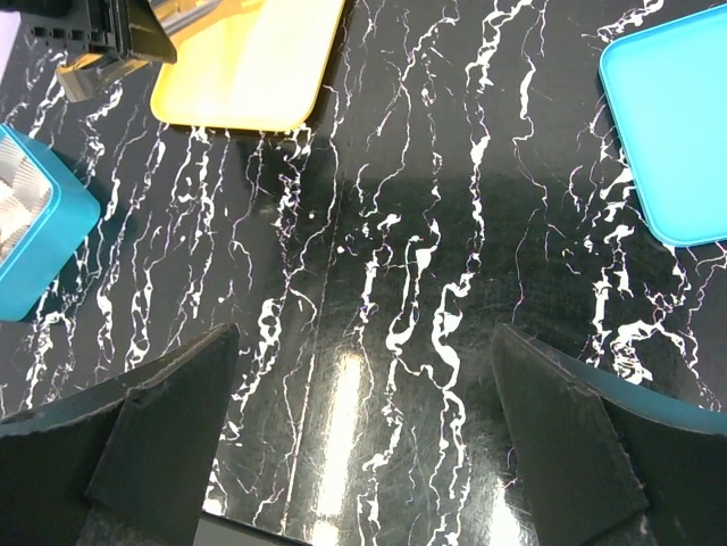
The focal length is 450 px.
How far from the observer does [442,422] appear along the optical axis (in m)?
0.360

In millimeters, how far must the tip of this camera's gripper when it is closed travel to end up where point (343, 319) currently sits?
258

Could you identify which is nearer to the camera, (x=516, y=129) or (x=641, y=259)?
(x=641, y=259)

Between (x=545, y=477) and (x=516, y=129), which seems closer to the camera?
(x=545, y=477)

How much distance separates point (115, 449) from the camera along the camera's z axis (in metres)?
0.078

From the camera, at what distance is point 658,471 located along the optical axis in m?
0.063

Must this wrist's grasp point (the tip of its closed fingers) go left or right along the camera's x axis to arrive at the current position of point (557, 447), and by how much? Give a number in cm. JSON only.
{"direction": "right", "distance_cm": 4.3}

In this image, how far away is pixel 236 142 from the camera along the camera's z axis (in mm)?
491

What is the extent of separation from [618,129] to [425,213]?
6.70 inches

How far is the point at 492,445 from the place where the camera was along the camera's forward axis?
0.344 metres

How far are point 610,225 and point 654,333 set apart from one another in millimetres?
89

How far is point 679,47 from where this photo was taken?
36.2 cm

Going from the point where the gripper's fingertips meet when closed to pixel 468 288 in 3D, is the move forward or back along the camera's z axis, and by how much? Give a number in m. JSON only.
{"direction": "forward", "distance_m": 0.227}

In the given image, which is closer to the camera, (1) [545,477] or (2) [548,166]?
(1) [545,477]

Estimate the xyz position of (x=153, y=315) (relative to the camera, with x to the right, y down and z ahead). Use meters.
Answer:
(-0.230, 0.040, 0.475)

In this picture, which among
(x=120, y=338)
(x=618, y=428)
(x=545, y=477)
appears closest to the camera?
(x=618, y=428)

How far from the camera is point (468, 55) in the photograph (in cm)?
42.4

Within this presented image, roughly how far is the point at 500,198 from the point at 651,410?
1.079ft

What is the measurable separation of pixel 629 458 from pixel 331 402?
340 mm

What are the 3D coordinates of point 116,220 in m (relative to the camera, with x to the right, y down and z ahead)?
(-0.299, -0.069, 0.524)

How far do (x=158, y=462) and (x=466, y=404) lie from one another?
297 millimetres

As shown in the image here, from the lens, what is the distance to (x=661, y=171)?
1.137 ft

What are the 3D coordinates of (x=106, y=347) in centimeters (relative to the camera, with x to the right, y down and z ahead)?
(-28.9, 7.7, 48.7)

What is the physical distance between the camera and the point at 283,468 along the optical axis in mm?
394

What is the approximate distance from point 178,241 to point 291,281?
0.150 meters

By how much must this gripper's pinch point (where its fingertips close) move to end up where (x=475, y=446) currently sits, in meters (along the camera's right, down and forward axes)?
(0.086, 0.113, 0.199)

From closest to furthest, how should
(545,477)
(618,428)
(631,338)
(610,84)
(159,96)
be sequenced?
(618,428) < (545,477) < (631,338) < (610,84) < (159,96)
